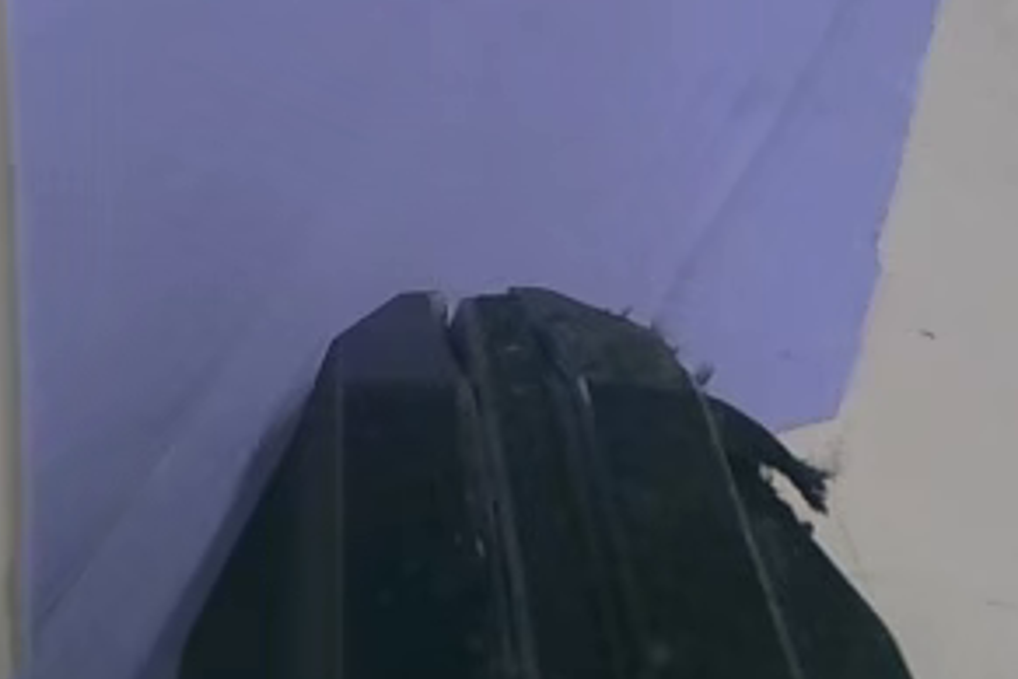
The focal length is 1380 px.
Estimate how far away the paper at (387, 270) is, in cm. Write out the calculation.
Actual size ≈ 6.8 cm
Endpoints: (17, 277), (874, 262)
Size in pixels = √((874 − 17)² + (277 − 262)²) = 857 px
Distance = focal length × actual size / size in pixels = 1380 × 6.8 / 857 = 10.9 cm
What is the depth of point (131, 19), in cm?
11.0
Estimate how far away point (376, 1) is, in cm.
11.4
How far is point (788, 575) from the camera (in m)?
0.066
